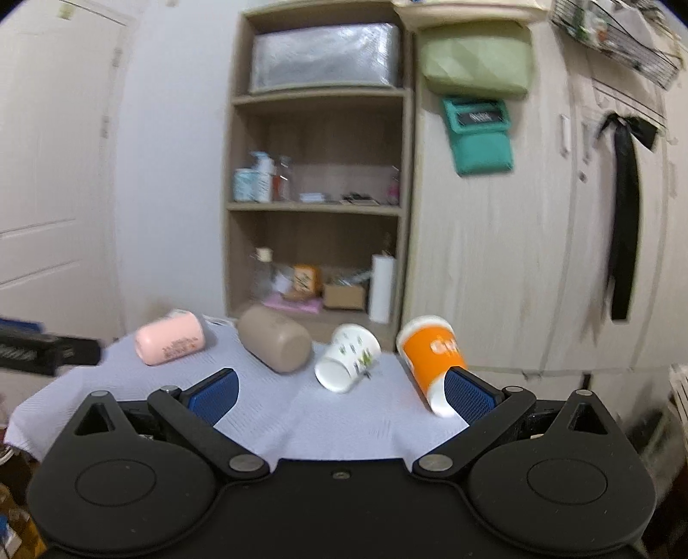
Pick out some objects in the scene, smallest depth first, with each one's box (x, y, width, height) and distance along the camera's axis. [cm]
1. orange and white cup: [396, 316, 70, 101], 41.5 cm
2. white paper cup: [315, 324, 66, 69], 42.0 cm
3. pink cup: [135, 312, 71, 54], 42.1 cm
4. green bag: [419, 20, 115, 79], 44.8 cm
5. teal pouch: [443, 98, 70, 78], 55.2 cm
6. silver box: [250, 24, 149, 69], 62.0 cm
7. white paper roll: [369, 255, 27, 69], 83.7 cm
8. brown cardboard box: [323, 285, 43, 25], 93.5 cm

